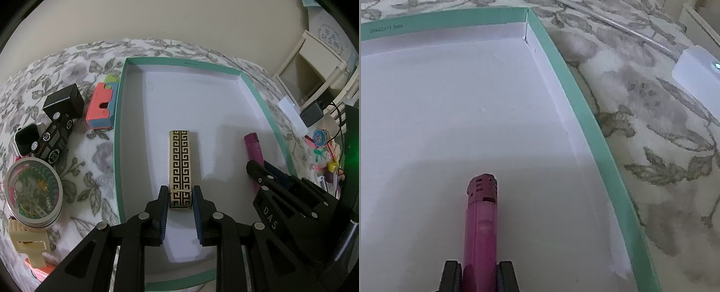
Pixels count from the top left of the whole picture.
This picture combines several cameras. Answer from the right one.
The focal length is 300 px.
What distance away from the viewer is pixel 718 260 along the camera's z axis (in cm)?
15.3

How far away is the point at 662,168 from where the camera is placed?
0.617 ft

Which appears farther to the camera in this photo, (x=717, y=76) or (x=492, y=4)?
(x=492, y=4)

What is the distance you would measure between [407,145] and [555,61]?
4.28 inches

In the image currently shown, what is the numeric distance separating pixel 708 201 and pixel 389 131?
0.690 ft

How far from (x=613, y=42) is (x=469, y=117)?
176 millimetres

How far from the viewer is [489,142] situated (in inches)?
6.77

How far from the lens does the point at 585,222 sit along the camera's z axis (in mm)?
150

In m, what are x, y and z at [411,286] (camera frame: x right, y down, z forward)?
(-0.055, 0.061, 0.113)

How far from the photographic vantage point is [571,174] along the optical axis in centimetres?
16.8

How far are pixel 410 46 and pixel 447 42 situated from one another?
0.030m

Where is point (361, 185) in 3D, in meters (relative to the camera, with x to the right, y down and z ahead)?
(-0.095, 0.019, 0.140)

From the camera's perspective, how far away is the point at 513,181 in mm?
158

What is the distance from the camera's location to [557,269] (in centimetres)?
13.2

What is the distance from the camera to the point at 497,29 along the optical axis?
0.238 m

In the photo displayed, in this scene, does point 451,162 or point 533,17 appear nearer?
point 451,162

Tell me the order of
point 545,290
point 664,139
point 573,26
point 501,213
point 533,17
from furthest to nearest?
point 573,26 → point 533,17 → point 664,139 → point 501,213 → point 545,290
